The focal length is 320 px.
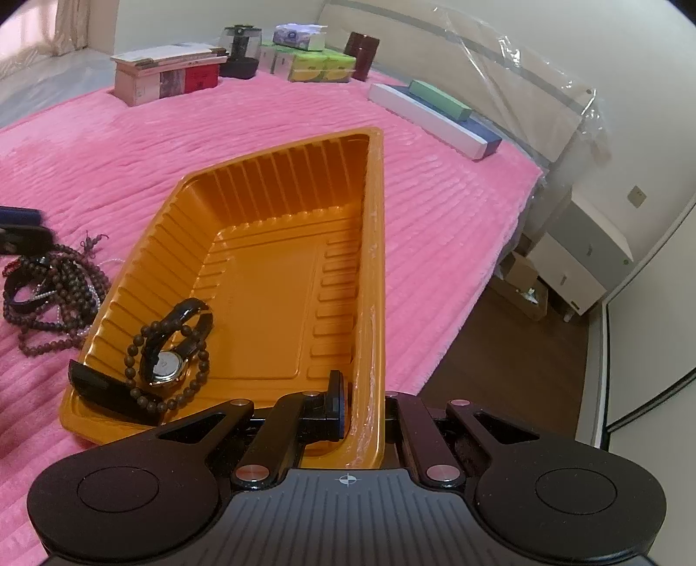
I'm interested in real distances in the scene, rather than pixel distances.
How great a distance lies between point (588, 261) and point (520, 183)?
690 millimetres

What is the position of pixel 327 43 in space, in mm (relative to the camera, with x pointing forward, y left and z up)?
(1455, 107, 1504)

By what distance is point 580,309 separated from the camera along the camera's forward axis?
121.5cm

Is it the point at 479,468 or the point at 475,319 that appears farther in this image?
the point at 475,319

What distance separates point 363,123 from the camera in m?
0.62

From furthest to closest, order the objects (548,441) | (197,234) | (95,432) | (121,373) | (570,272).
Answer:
(570,272) → (197,234) → (121,373) → (95,432) → (548,441)

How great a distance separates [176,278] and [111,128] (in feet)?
1.33

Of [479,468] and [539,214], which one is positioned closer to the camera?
[479,468]

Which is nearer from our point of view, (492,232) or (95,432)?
(95,432)

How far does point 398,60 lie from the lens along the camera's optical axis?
132.3cm

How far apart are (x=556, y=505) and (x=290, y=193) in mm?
292

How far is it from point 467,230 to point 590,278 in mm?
1100

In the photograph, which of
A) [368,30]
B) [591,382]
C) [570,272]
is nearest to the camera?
[591,382]

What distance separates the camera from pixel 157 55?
429mm

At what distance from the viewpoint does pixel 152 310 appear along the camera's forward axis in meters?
0.22

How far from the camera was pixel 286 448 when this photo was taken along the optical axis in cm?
6.7

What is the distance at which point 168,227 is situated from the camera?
25.1cm

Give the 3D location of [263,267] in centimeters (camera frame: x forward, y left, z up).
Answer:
(26.1, 6.7, 2.8)

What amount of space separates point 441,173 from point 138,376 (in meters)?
0.58

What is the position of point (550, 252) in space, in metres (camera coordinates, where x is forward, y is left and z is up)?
(1.199, -0.878, 0.213)

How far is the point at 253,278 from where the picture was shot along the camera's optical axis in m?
0.26

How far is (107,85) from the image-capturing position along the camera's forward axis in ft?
1.69

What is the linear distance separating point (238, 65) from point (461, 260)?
0.72 m
